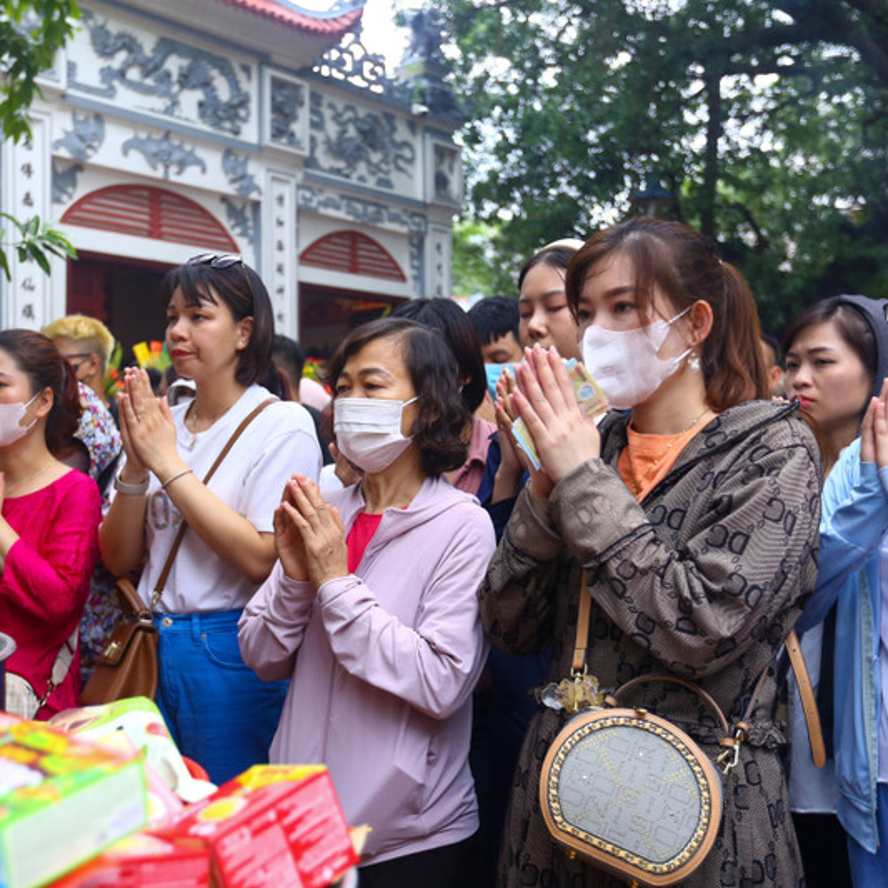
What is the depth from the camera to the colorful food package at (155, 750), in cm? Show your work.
Edges: (73, 708), (213, 792)
Real size parallel to the image plane: about 22.6 cm
Size in the image = sqrt((213 - 73)^2 + (792 - 708)^2) = 163 px
Focal length: about 960 px
Distance = focal length * real size / size in the image = 960 * 22.6 / 163 = 133.1 cm
